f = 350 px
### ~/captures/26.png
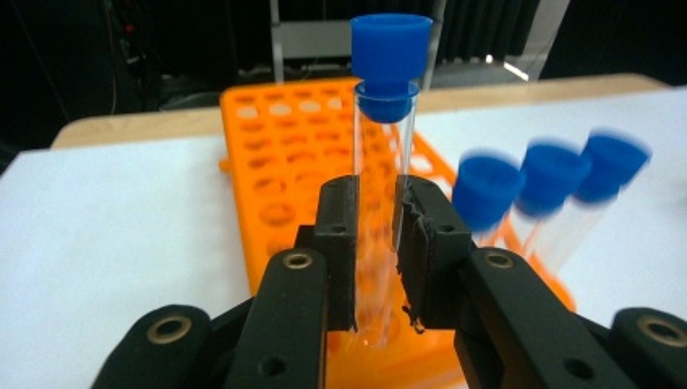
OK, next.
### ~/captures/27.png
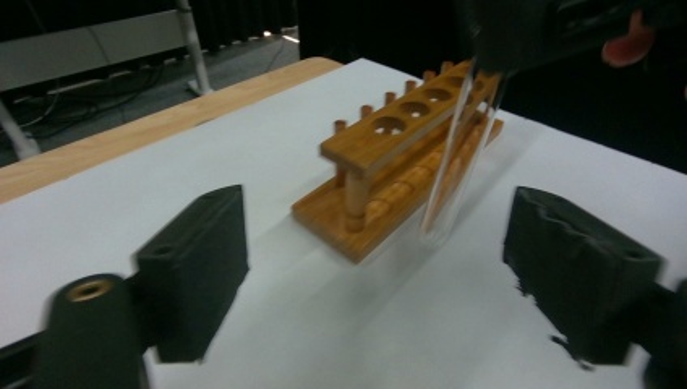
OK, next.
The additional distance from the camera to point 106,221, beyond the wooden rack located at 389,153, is 0.067 m.
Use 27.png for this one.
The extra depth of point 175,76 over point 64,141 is 0.471 m.
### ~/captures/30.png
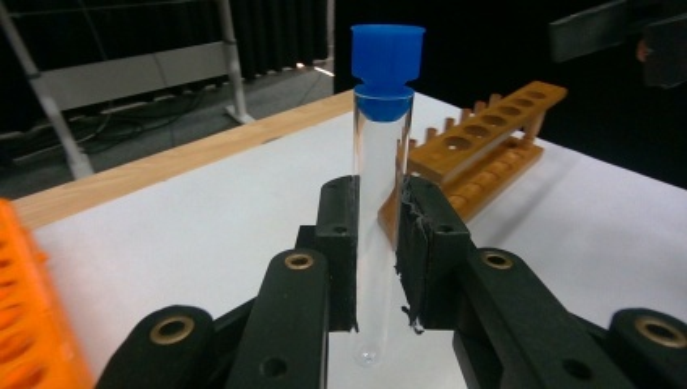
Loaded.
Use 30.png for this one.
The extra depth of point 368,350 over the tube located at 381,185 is 0.028 m.
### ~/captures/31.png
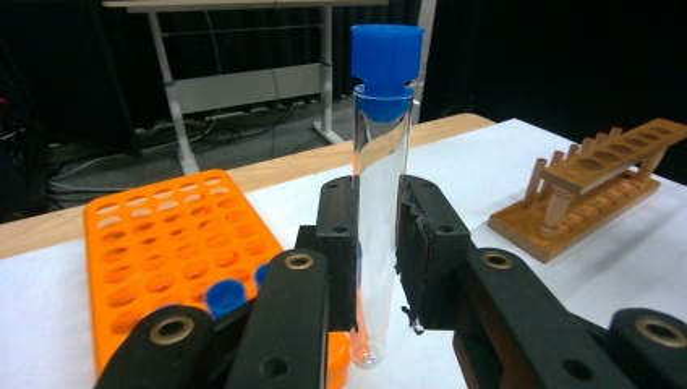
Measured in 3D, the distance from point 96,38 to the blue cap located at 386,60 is 1.553 m.
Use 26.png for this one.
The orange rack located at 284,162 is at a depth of 0.206 m.
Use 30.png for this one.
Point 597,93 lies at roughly 0.809 m from the camera.
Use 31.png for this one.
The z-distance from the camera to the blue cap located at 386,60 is 0.065 m.
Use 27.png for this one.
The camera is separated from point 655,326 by 0.061 m.
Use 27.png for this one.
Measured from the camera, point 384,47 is 1.249 m away.
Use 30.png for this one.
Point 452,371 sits 0.215 m from the camera.
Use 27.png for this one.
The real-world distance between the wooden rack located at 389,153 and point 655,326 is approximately 0.154 m.
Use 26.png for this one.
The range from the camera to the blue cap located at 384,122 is 0.068 m.
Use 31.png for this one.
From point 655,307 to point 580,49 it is 0.976 m.
